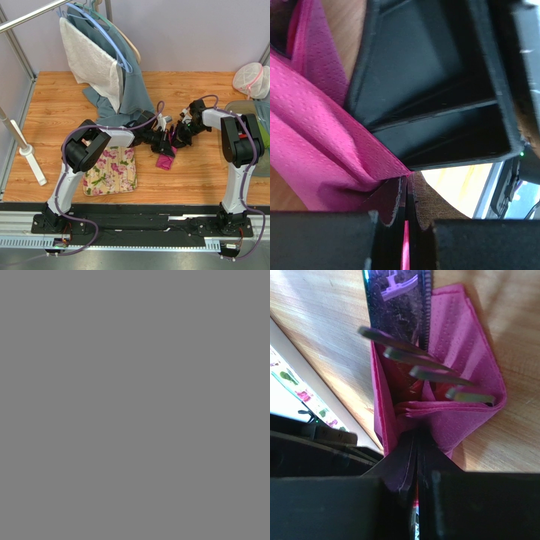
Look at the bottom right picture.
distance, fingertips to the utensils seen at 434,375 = 3.0 in
